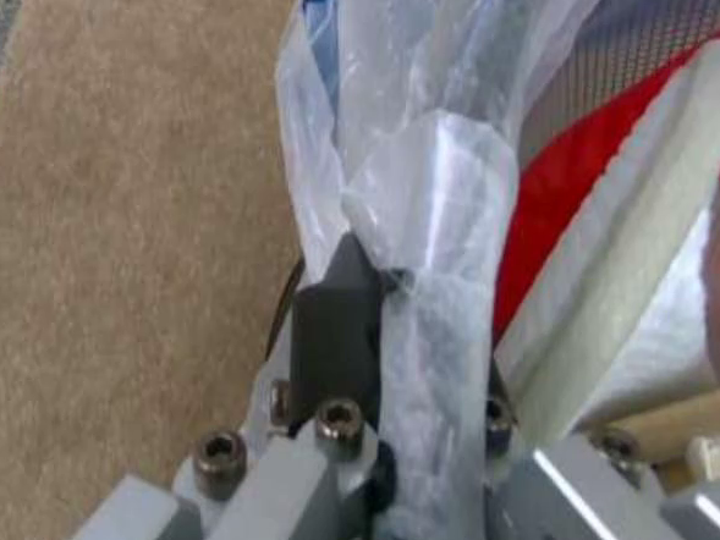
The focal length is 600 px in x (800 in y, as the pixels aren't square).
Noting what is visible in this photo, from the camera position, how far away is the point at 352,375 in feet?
0.37

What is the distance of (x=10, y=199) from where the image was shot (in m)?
0.39

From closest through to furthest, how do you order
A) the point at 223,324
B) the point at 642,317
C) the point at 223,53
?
the point at 642,317 → the point at 223,324 → the point at 223,53

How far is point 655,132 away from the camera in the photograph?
0.465ft

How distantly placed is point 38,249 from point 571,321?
14.39 inches

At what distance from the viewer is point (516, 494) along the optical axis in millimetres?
97

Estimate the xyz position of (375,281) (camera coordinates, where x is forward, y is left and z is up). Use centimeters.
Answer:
(12.2, -0.3, -0.2)

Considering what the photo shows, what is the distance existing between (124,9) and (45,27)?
2.29 inches

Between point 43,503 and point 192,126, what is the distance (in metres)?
0.22

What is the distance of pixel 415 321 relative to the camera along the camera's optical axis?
0.366 ft

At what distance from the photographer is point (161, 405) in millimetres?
389

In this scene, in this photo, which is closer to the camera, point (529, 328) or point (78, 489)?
point (529, 328)

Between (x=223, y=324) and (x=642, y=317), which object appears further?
(x=223, y=324)

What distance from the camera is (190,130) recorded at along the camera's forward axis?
44.0 cm

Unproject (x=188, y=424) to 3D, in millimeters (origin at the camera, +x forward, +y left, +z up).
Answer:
(391, 115, -78)

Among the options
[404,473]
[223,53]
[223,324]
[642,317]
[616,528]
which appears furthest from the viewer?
[223,53]

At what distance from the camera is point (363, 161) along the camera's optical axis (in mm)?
140

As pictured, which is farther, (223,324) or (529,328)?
(223,324)

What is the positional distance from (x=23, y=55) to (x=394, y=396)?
0.42m

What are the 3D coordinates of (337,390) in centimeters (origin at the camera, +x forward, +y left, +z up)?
(11.3, 0.4, -1.7)

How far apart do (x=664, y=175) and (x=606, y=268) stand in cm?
1.9

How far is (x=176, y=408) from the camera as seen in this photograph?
391mm
